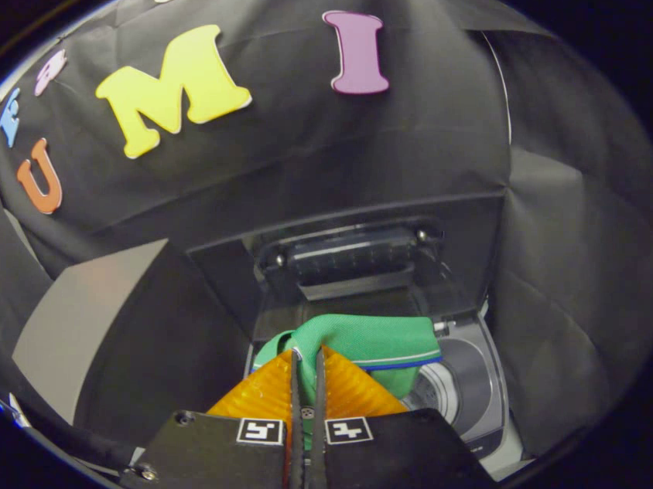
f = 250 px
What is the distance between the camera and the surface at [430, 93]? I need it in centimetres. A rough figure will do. Depth: 44 cm.
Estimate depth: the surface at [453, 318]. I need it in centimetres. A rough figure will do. Depth: 34 cm.
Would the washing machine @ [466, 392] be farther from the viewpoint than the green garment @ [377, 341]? Yes
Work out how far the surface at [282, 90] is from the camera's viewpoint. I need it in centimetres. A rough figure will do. 44 cm.
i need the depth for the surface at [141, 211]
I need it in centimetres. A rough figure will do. It's 56 cm away.
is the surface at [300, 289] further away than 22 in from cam No
